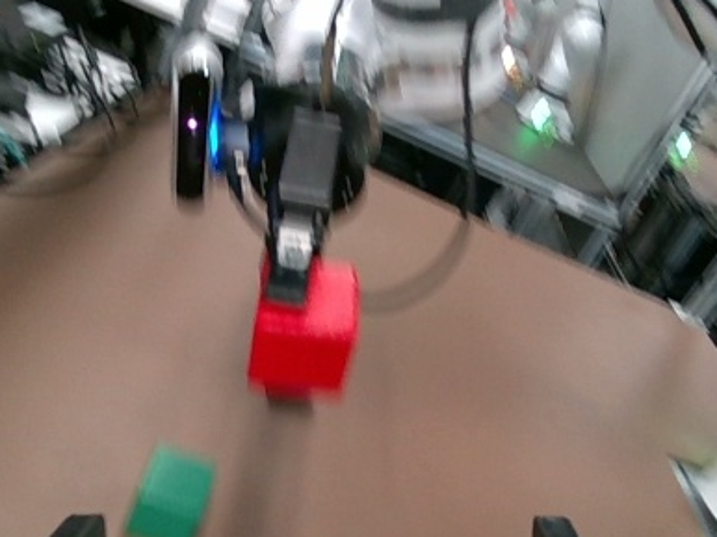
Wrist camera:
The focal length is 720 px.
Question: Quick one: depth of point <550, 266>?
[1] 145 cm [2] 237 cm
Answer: [1]

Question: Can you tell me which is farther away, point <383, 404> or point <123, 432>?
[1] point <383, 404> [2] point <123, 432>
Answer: [1]

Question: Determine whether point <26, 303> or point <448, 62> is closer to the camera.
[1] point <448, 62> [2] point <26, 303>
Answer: [1]

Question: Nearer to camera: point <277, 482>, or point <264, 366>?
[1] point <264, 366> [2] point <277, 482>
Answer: [1]

